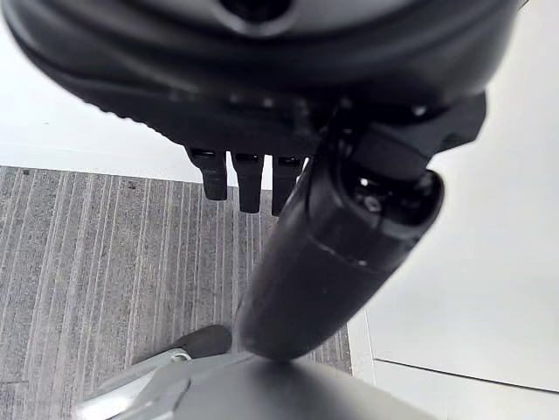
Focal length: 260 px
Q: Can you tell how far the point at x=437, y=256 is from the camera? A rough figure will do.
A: 40 cm.
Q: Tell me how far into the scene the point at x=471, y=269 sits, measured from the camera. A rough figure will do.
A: 35 cm.
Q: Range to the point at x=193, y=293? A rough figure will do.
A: 60 cm.
